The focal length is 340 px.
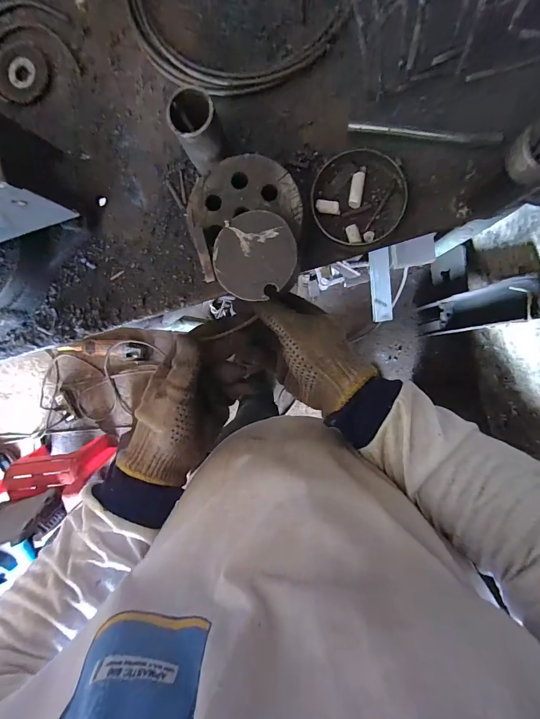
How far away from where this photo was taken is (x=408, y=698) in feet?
0.469

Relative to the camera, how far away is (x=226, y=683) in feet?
0.524

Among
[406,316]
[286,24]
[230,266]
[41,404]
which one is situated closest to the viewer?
[230,266]

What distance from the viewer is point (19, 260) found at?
33.9 cm

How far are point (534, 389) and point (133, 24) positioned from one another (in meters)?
1.039

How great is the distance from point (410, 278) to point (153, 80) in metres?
1.021

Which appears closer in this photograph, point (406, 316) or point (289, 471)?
point (289, 471)

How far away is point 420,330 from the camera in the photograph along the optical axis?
45.96 inches

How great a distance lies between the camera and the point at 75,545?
0.289 metres

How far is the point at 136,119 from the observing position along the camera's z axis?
366 mm

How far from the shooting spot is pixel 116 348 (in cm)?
127.9

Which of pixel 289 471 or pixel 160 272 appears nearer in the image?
pixel 289 471

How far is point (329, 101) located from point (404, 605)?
424 mm

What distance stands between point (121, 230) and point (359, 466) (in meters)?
0.346

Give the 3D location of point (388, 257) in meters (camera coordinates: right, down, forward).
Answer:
(0.329, -0.284, 0.939)

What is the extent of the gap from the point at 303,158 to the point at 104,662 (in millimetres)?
413

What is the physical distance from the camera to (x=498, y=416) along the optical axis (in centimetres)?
109.0

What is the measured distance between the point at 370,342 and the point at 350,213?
920 millimetres

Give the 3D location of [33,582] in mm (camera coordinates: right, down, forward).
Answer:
(-193, 183, 276)

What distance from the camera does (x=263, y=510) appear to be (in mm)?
248

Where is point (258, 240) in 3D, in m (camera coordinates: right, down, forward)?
(-0.010, -0.099, 0.281)

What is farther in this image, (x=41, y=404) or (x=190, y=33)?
(x=41, y=404)

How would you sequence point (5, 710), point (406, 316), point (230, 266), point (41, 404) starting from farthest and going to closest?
1. point (41, 404)
2. point (406, 316)
3. point (230, 266)
4. point (5, 710)
